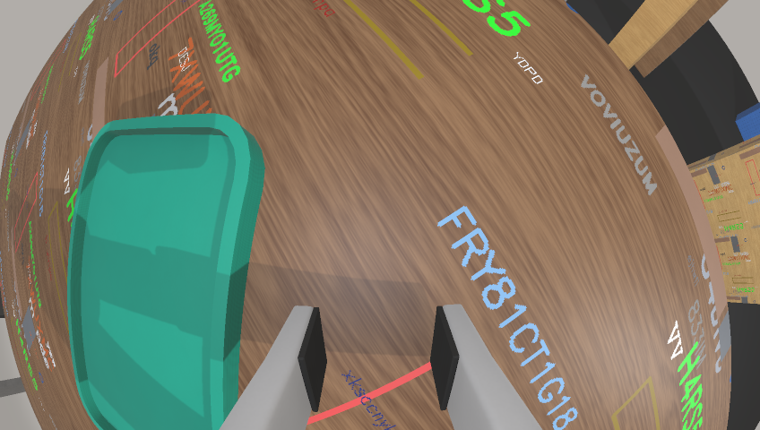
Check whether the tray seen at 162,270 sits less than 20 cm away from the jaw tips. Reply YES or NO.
YES
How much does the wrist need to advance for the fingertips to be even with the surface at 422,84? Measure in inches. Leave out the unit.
1.8
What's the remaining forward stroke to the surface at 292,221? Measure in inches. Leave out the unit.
1.0
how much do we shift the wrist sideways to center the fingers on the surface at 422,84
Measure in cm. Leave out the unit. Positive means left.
-1.8
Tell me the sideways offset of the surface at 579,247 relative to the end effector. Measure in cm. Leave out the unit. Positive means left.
-7.8
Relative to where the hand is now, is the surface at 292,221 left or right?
left
